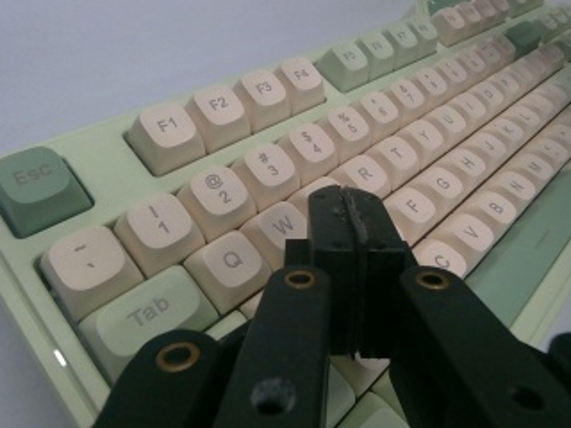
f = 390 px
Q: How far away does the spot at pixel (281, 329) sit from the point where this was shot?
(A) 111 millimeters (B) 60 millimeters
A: (B) 60 millimeters
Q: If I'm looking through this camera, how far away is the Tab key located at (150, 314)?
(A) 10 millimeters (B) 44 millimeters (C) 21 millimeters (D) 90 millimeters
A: (D) 90 millimeters
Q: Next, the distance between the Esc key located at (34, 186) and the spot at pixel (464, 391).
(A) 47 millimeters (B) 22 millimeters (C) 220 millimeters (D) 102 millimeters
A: (D) 102 millimeters
